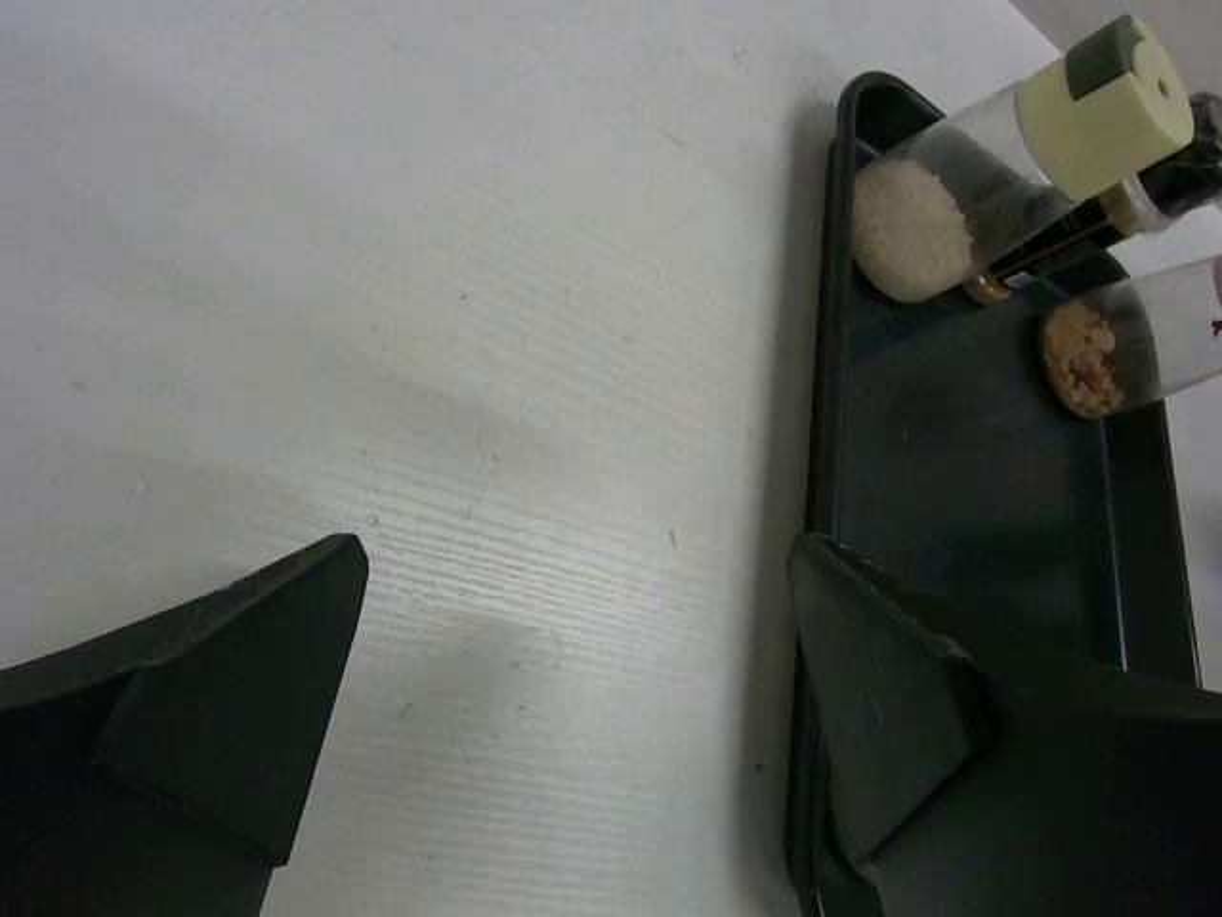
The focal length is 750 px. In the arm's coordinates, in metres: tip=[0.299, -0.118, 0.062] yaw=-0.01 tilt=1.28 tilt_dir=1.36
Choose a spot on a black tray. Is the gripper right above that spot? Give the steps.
Black tray: at (1007, 505)
Going straight down, the gripper lands at: (471, 590)
Offset right in the image ≈ 0.247 m
Offset up in the image ≈ 0.059 m
Image right, in the arm's axes = (cos(yaw), sin(yaw)) = (cos(-0.01), sin(-0.01)) = (1.000, -0.010)
Image up, in the arm's axes = (-sin(yaw), cos(yaw)) = (0.010, 1.000)
Move = offset right × image right + offset up × image up = 0.247 × (1.000, -0.010) + 0.059 × (0.010, 1.000) = (0.248, 0.057) m
Target = tip + move = (0.299, -0.118) + (0.248, 0.057) = (0.547, -0.061) m
Distance to move = √(0.248² + 0.057²) = 0.254 m
Lined up (within 0.02 m)? 0.254 ≥ 0.02, so no
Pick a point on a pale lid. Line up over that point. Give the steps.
Pale lid: at (1104, 113)
Going straight down, the gripper lands at: (471, 590)
Offset right in the image ≈ 0.160 m
Offset up in the image ≈ 0.149 m
Image right, in the arm's axes = (cos(yaw), sin(yaw)) = (cos(-0.01), sin(-0.01)) = (1.000, -0.010)
Image up, in the arm's axes = (-sin(yaw), cos(yaw)) = (0.010, 1.000)
Move = offset right × image right + offset up × image up = 0.160 × (1.000, -0.010) + 0.149 × (0.010, 1.000) = (0.161, 0.147) m
Target = tip + move = (0.299, -0.118) + (0.161, 0.147) = (0.460, 0.029) m
Distance to move = √(0.161² + 0.147²) = 0.218 m
Lined up already (within 0.02 m)? 0.218 ≥ 0.02, so no
